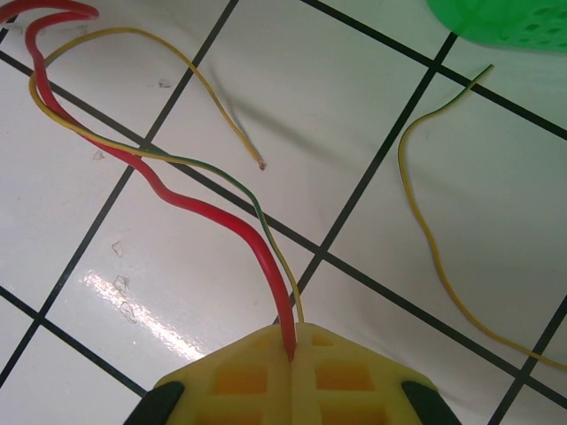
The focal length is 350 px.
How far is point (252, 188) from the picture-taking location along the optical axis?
6.45 inches

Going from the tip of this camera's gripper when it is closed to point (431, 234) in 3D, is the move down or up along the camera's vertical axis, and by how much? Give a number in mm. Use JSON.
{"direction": "up", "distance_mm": 26}

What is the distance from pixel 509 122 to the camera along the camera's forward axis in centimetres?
15.4

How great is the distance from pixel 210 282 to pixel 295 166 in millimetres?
67

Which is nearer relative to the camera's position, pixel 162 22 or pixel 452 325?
pixel 452 325

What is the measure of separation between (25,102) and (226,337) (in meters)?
0.158

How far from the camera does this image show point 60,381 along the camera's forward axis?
0.167 m

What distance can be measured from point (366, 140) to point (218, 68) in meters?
0.079

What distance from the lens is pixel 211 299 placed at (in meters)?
0.162

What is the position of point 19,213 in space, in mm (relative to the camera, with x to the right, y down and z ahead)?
(-133, -1, 174)

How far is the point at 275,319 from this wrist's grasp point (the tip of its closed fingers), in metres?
0.067

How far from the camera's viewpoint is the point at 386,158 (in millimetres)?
159

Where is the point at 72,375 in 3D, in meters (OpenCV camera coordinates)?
(-0.101, 0.077, 0.167)

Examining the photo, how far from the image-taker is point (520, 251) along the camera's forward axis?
5.93 inches

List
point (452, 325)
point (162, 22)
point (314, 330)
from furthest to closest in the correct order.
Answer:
point (162, 22)
point (452, 325)
point (314, 330)

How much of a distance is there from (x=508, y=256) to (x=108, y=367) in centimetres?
19.0

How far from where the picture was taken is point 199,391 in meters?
0.061

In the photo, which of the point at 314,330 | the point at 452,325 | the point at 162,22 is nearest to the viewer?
the point at 314,330

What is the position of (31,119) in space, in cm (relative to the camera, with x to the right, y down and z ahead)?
(-12.9, -4.9, 17.7)

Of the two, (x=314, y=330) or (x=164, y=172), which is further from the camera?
(x=164, y=172)

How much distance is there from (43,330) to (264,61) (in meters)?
0.169

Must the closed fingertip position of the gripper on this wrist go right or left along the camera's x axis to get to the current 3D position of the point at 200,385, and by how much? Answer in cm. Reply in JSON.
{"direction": "left", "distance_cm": 1.7}

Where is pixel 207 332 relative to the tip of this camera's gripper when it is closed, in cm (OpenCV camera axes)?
(-3.7, 1.9, 6.9)

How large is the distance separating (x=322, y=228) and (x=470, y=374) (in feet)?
0.294

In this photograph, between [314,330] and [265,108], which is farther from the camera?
[265,108]

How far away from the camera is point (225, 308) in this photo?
16.1cm

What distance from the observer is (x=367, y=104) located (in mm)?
161
